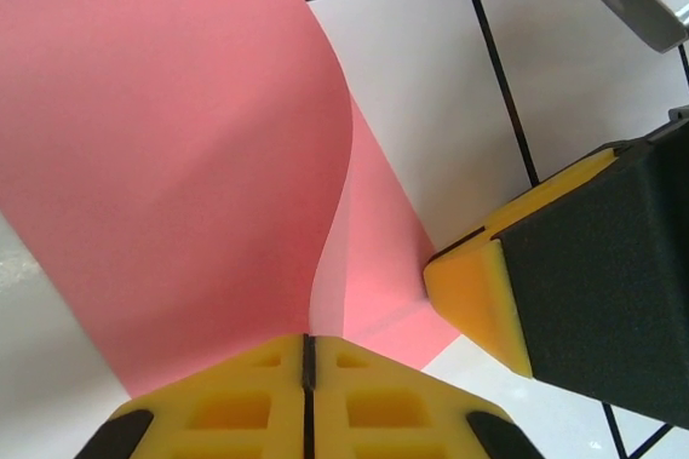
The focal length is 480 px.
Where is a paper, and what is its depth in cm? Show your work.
Position in the image: (128, 69)
Endpoints: (12, 225), (325, 39)
Apparent size = sqrt((325 - 12)**2 + (225 - 39)**2) = 364 px
Actual size ~ 9.7 cm
Depth = focal length * actual size / apparent size = 480 * 9.7 / 364 = 12.8 cm
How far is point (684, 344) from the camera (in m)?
0.096
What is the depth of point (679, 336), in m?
0.096
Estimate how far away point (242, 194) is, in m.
0.132
